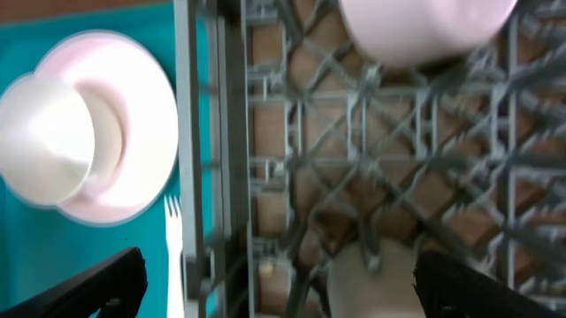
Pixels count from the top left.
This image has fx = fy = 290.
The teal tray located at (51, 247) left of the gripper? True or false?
True
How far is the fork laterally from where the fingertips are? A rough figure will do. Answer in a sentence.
The left/right displacement of the fork relative to the tool tip is 11 cm to the left.
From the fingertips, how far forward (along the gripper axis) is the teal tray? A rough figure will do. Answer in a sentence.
Along the tool axis, the teal tray sits beyond the tool tip by 18 cm.
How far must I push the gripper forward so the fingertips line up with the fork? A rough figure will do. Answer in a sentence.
In the pointing direction, the distance still to close between the jaws and the fork is 16 cm.
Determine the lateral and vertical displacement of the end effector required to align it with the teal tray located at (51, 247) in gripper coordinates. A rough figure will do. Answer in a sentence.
Move the gripper 26 cm to the left and 16 cm down.
